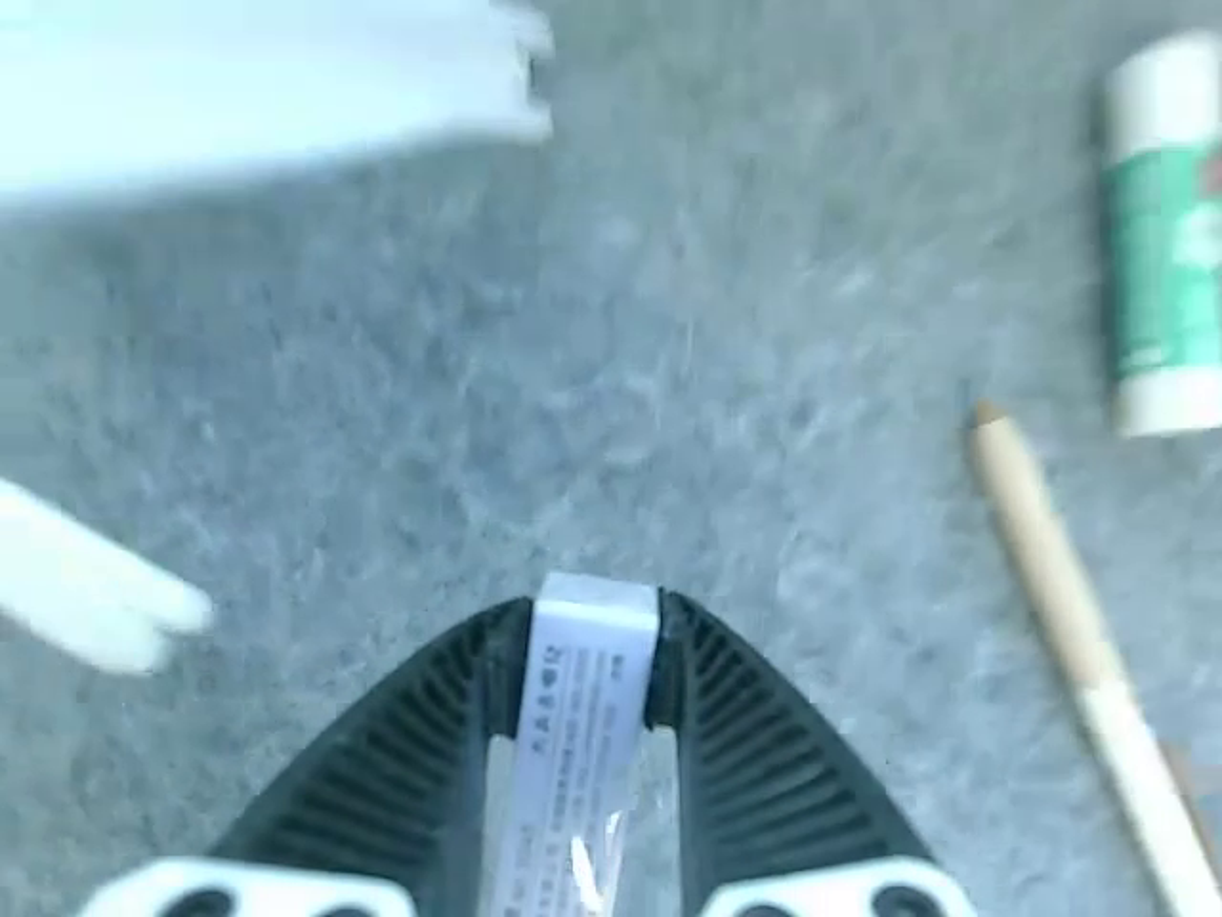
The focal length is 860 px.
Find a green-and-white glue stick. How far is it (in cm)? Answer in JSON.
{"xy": [1161, 270], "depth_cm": 19.6}
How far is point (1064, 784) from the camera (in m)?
0.20
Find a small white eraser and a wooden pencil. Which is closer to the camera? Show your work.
Small white eraser: pixel (575, 717), depth: about 11.6 cm
Wooden pencil: pixel (1070, 623), depth: about 19.6 cm
Comparison: 11.6 < 19.6
Answer: small white eraser
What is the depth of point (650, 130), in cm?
21.0
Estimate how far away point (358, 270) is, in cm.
21.2
